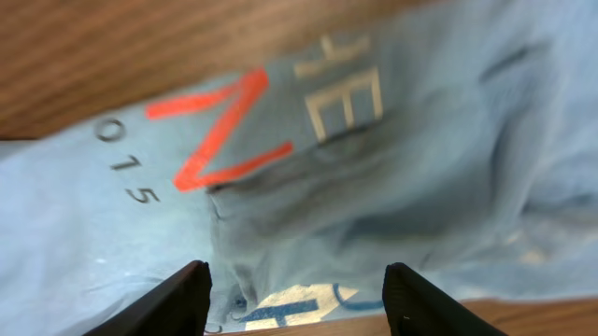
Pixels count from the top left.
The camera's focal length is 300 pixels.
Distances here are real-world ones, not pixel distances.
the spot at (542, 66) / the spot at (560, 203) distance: 7.1 centimeters
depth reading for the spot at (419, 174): 14.2 centimeters
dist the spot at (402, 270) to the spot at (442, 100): 7.9 centimeters
